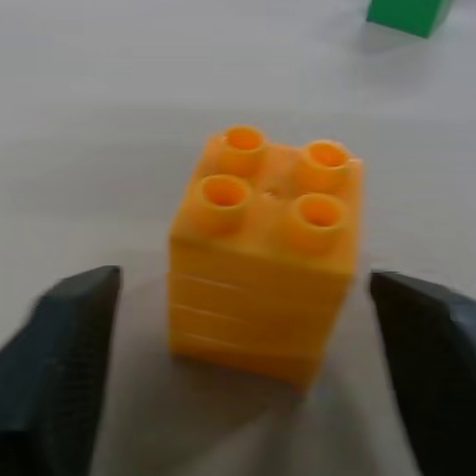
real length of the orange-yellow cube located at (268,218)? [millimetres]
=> About 48 millimetres.
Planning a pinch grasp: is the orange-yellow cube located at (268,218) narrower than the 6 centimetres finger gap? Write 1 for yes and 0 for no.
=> 1
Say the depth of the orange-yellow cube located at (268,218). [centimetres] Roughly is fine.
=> That's 9 centimetres.
